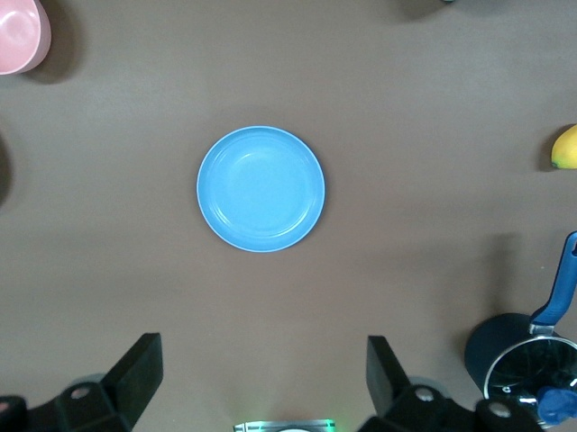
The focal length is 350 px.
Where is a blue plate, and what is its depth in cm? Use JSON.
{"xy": [261, 182], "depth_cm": 55.2}
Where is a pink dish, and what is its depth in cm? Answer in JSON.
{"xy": [24, 26], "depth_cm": 50.0}
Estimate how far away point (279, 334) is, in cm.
61.8
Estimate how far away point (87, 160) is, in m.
0.555
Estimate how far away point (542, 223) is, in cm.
56.4
